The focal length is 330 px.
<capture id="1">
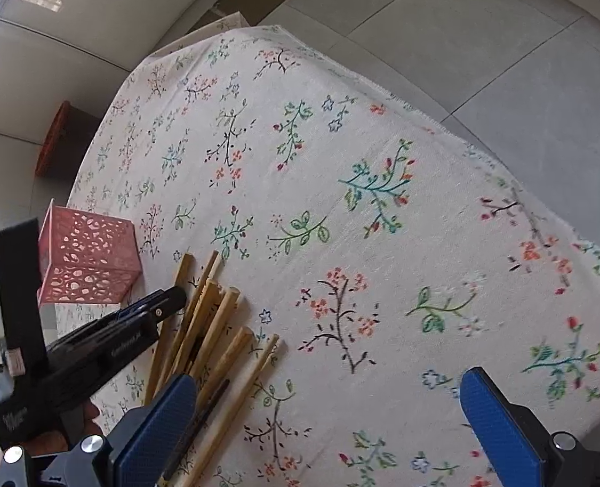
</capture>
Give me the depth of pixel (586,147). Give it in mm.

296 mm

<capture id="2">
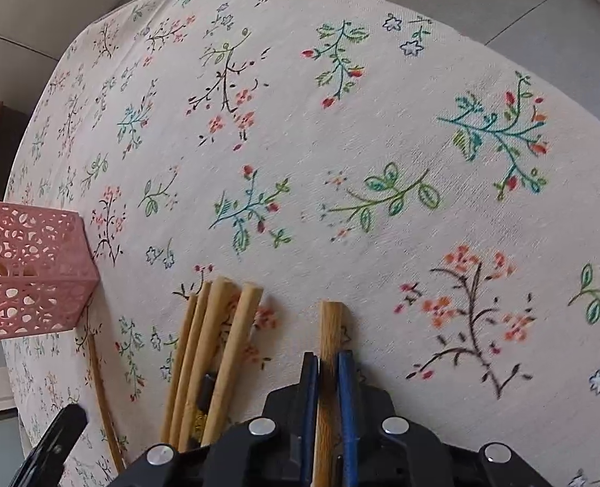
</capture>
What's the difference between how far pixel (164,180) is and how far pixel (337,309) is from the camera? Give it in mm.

54 mm

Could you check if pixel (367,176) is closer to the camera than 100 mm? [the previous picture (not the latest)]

no

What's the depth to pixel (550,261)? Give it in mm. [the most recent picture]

91 mm

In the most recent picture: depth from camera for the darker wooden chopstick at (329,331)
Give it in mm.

118 mm

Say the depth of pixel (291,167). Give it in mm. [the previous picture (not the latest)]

211 mm

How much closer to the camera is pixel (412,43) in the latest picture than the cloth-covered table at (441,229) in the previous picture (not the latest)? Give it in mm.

28 mm

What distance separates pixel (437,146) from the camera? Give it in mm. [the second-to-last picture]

161 mm

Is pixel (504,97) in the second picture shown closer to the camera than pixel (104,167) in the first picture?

yes

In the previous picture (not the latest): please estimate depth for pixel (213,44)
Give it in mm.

316 mm

